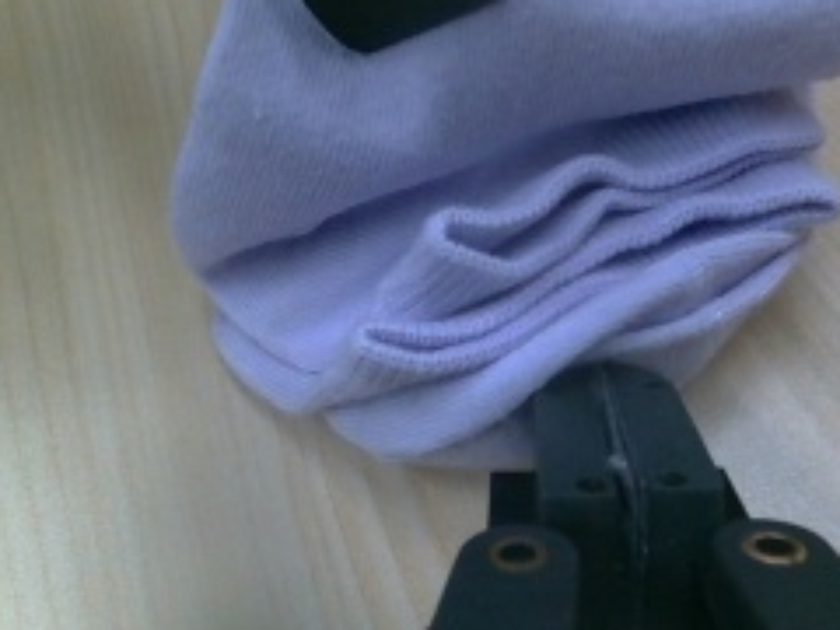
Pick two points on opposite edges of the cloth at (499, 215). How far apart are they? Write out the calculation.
True size: about 9.1 cm
Endpoints: (176, 215), (834, 215)
Apparent size = 834 - 176 = 658 px
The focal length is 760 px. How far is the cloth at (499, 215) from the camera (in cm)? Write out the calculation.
Distance = focal length * true size / apparent size = 760 * 9.1 / 658 = 10.5 cm
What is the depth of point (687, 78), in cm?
9.7
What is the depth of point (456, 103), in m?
0.09
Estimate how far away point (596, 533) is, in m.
0.06
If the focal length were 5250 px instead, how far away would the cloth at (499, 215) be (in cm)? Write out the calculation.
Distance = focal length * true size / apparent size = 5250 * 9.1 / 658 = 72.6 cm
